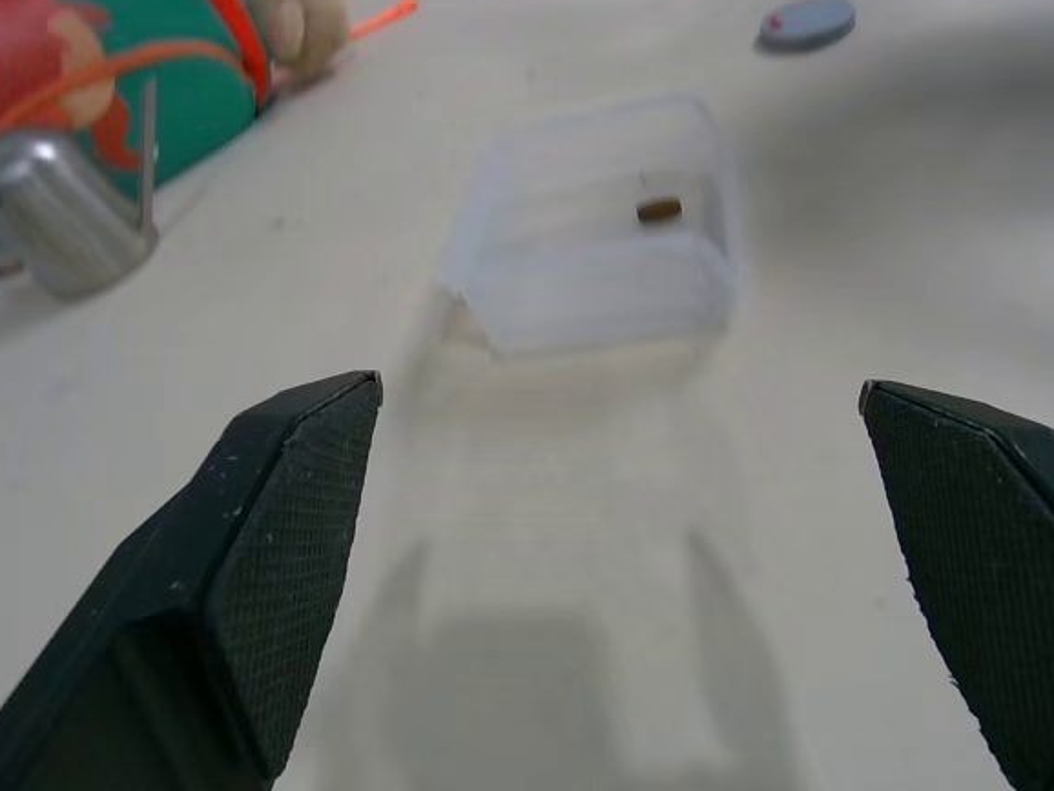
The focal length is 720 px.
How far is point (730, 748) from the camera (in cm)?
16.2
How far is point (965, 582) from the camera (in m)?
0.078
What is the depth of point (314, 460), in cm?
7.8
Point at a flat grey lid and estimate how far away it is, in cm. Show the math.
Position in the image: (808, 24)
Endpoints: (755, 38), (854, 13)
Apparent size = √((854 - 755)² + (38 - 13)²) = 102 px
Physical size ≈ 5.6 cm
Depth = focal length × physical size / apparent size = 720 × 5.6 / 102 = 39.5 cm
